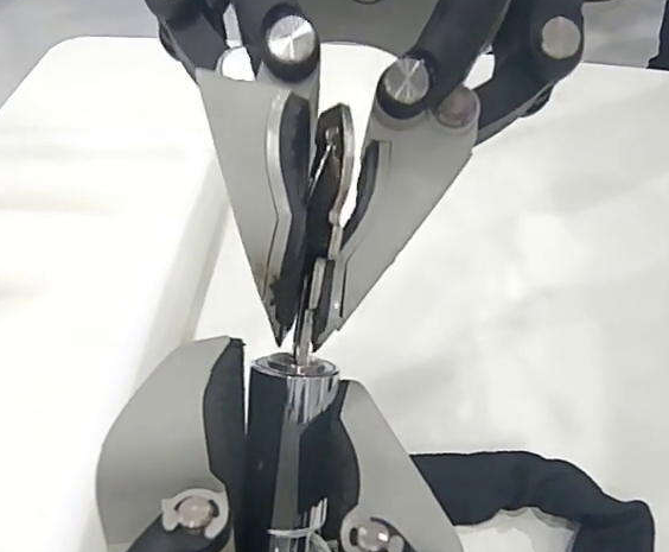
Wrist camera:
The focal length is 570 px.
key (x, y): (319, 234)
